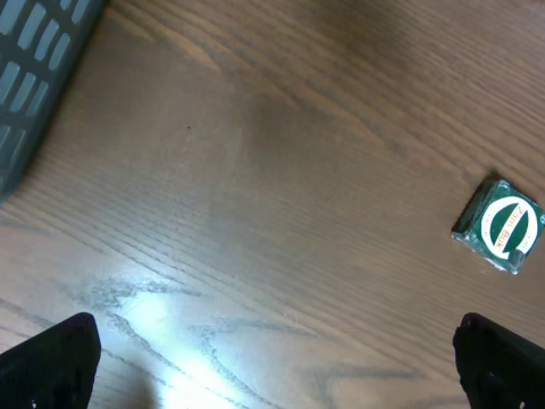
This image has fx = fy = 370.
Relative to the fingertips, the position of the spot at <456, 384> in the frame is lower.
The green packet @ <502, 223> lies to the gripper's right.
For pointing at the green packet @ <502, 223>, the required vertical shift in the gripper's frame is down.
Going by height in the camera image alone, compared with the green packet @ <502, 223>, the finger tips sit lower.
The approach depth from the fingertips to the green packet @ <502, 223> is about 21.6 centimetres.
